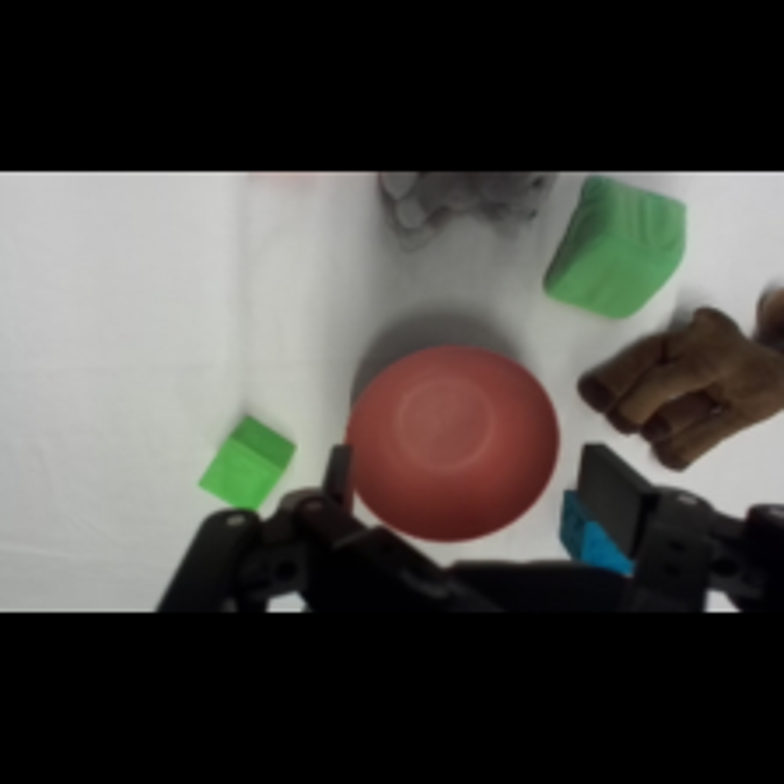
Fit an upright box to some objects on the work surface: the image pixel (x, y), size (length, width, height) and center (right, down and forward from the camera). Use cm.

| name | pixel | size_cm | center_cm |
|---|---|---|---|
| green block | [621, 246] | [9.5, 7.8, 5.0] | [17.6, -11.1, 33.5] |
| green block | [250, 463] | [6.3, 5.6, 5.1] | [-12.9, 6.5, 39.2] |
| red bowl | [449, 442] | [17.4, 17.1, 5.4] | [5.2, 4.4, 38.1] |

